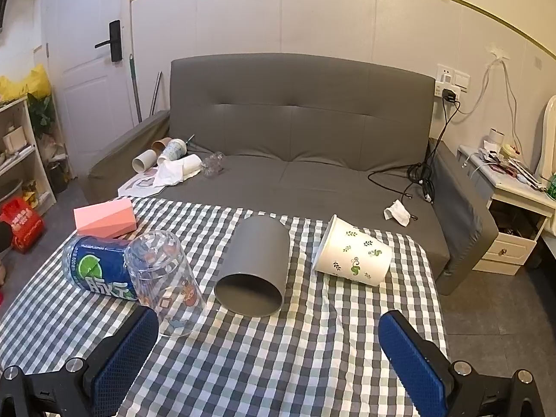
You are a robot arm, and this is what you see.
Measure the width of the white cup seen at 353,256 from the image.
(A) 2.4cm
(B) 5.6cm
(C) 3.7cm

(B)

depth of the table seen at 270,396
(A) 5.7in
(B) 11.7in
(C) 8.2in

(C)

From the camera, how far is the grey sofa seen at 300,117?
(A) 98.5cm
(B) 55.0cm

(A)

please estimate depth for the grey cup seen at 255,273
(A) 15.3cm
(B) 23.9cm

(B)

